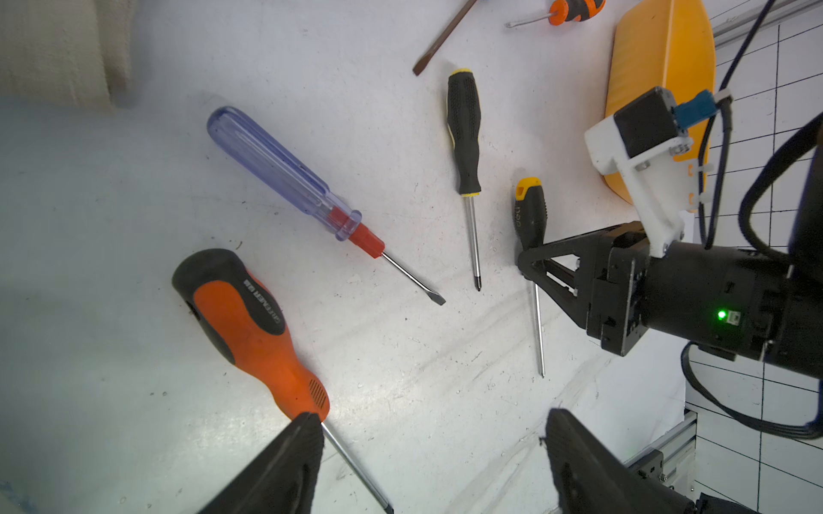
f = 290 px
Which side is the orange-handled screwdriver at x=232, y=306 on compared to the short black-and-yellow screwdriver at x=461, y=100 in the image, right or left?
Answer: Left.
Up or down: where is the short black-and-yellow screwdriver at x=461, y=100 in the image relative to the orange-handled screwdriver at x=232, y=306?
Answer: Up.
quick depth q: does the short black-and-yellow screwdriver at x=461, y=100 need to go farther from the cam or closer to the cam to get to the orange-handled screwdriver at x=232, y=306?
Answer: Closer.
